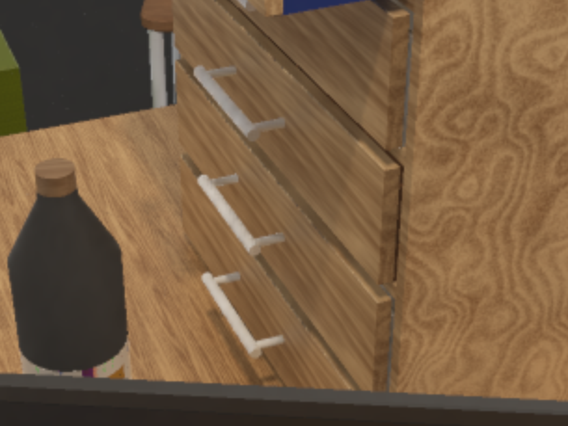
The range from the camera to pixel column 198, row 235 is one hundred thirty-one centimetres.
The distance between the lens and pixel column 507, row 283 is ninety-two centimetres.
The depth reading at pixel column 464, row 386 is ninety-five centimetres.
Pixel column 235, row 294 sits one hundred twenty-two centimetres from the camera.
